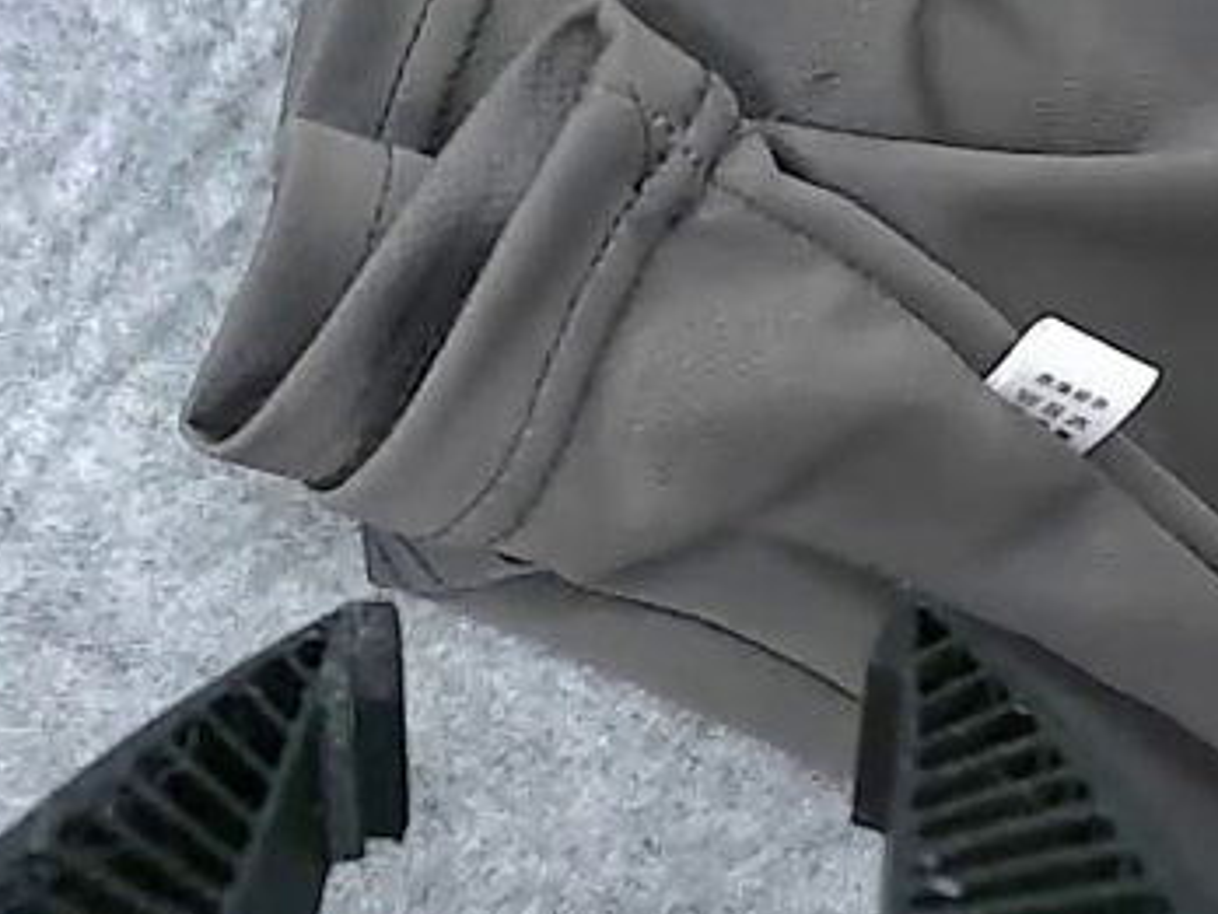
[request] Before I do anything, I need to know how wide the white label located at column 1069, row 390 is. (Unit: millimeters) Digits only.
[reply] 11
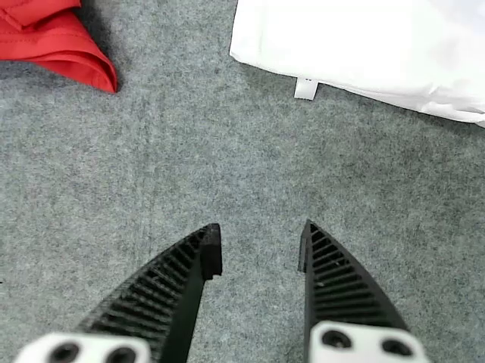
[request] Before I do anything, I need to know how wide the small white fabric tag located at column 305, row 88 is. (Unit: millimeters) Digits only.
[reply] 14
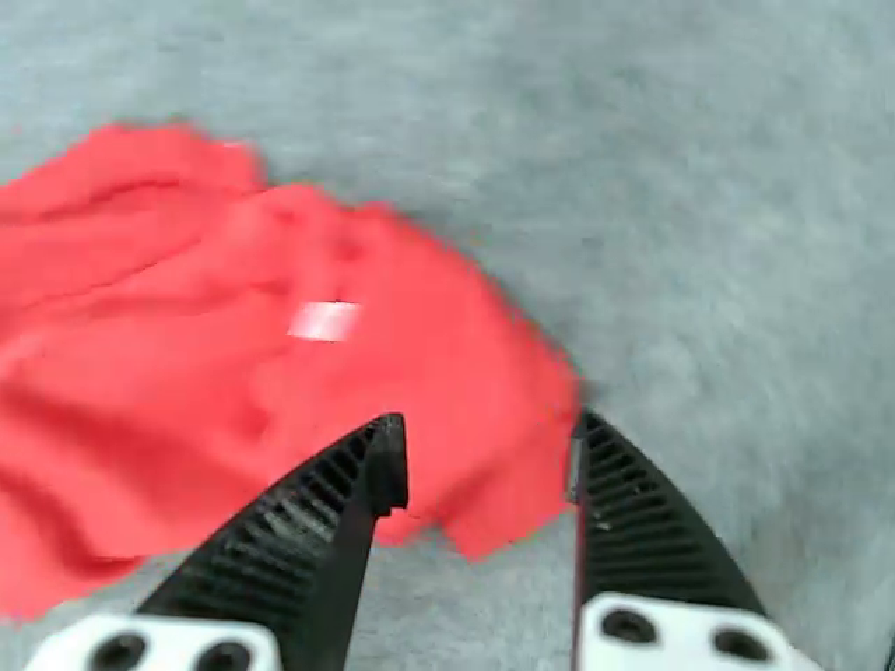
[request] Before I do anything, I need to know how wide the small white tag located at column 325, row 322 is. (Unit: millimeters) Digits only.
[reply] 16
